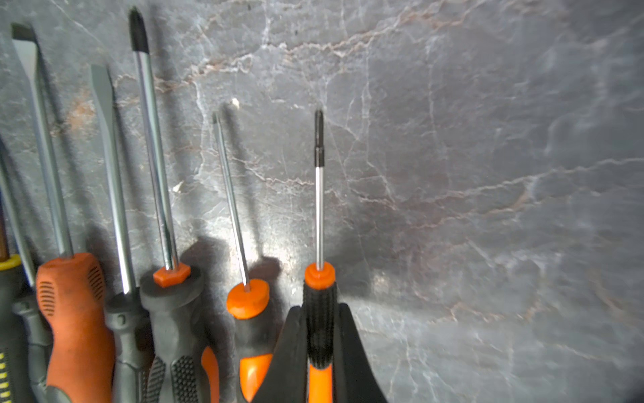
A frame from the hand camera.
Q: How far from the camera would you say point 294,126 is?
A: About 9.4 cm.
Q: I need to know which of point 411,338 and point 448,163 is farther from the camera.
A: Point 411,338.
Q: If you stretched a string from point 376,195 straight to point 448,163, how long would it be?
A: About 3.0 cm.
Q: From this vantage point, how far off is point 199,110?
A: About 9.8 cm.
Q: If you stretched a string from point 411,338 straight to point 199,110, how long would it be?
A: About 13.9 cm.
Q: Report the depth value at point 515,171.
A: About 8.6 cm.
Q: Depth reading at point 284,241?
A: About 10.6 cm.
Q: Let me know the depth of point 376,195.
A: About 9.5 cm.
